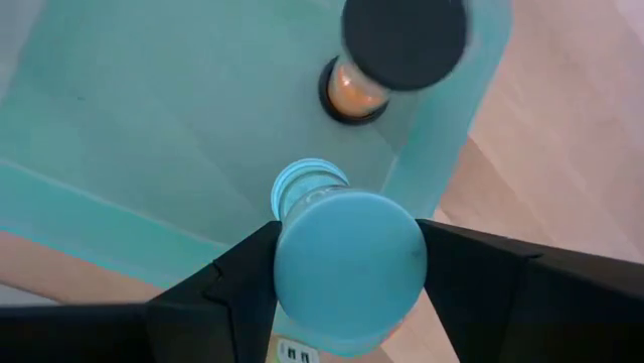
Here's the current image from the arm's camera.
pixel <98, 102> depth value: 19.9 cm
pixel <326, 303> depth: 9.0 cm
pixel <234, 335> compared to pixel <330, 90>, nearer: pixel <234, 335>
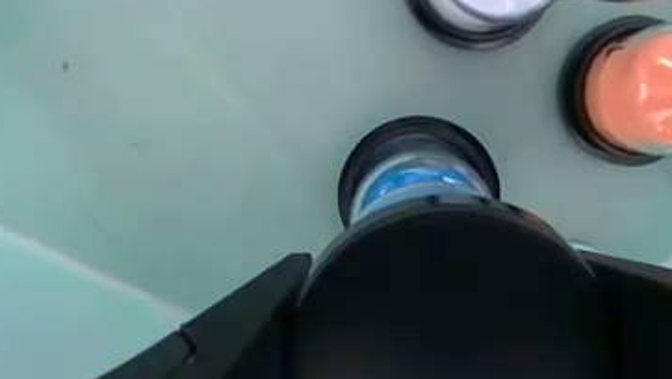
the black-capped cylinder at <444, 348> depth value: 8.4 cm
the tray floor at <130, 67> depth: 18.3 cm
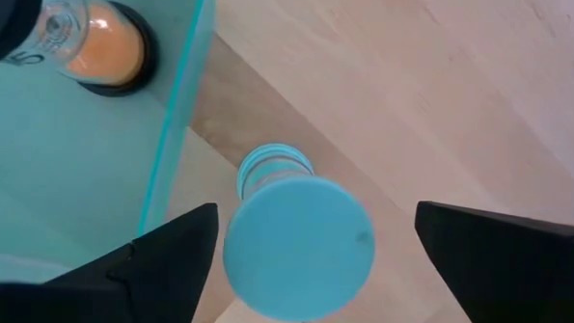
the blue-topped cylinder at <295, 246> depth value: 8.8 cm
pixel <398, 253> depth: 20.0 cm
